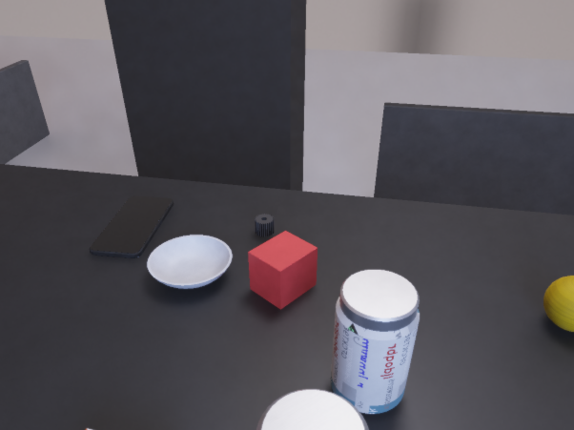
dist the gear seen at (264,225) to the jar seen at (374,339): 32.1 centimetres.
the jar seen at (374,339) depth: 38.6 centimetres.
farthest of the block seen at (282,269) and the gear seen at (264,225): The gear.
point (566,297) camera depth: 50.7 centimetres.
distance from camera to point (213,269): 61.9 centimetres.
